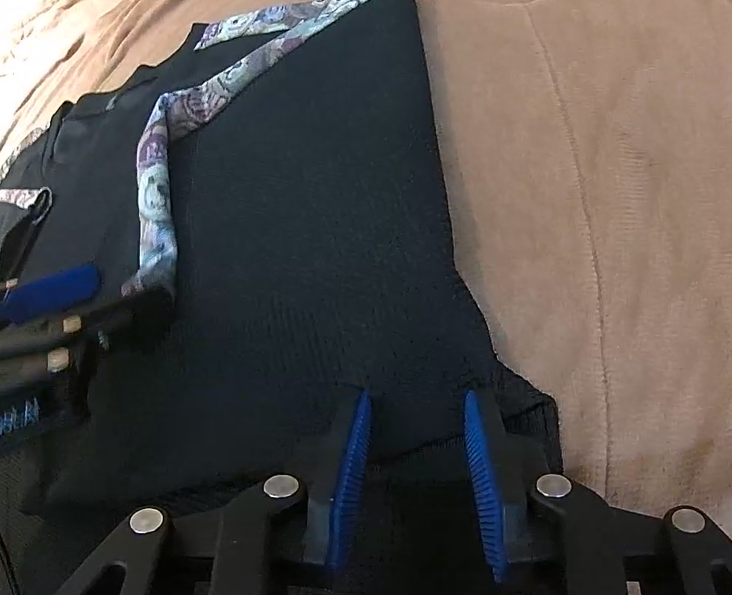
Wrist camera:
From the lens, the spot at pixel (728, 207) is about 0.112 m away.
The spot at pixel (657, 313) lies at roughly 0.113 m from the camera.
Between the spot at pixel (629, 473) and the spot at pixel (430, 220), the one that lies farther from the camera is the spot at pixel (430, 220).
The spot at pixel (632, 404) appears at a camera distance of 0.106 m.
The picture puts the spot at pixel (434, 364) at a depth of 0.124 m.
